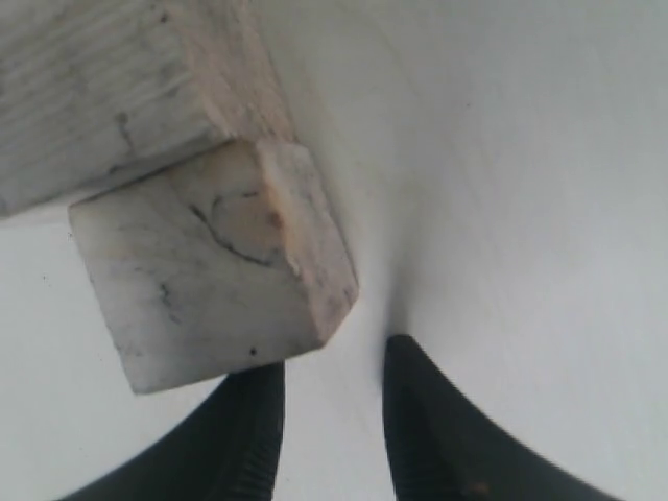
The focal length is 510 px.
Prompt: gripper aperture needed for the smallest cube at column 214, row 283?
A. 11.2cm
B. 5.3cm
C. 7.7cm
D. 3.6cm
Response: D. 3.6cm

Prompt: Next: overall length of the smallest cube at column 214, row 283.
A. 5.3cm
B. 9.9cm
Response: A. 5.3cm

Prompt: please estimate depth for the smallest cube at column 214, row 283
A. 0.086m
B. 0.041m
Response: A. 0.086m

